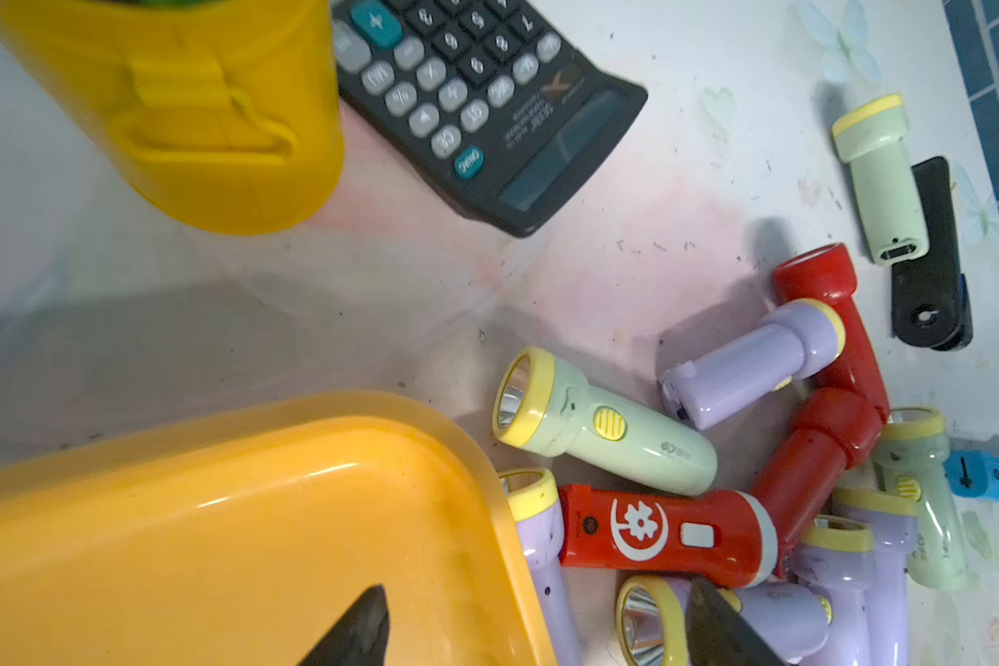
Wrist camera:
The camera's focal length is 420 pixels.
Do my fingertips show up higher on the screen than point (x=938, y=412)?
No.
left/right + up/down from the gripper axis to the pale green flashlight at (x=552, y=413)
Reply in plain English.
In the tool frame, pointing the fingers straight at the pale green flashlight at (x=552, y=413) calls for a shift of 0.007 m right and 0.020 m down.
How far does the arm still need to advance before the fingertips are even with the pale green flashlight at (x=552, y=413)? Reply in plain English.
The pale green flashlight at (x=552, y=413) is 0.093 m ahead.
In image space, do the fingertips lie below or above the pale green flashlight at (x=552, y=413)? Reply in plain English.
In the photo, the fingertips are below the pale green flashlight at (x=552, y=413).
